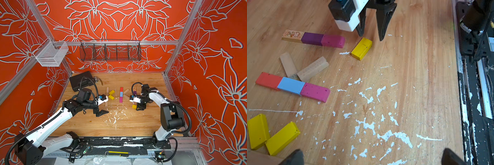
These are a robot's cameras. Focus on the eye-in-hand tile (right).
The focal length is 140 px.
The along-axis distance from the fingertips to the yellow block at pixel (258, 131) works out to 6 inches.
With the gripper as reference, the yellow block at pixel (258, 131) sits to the left.
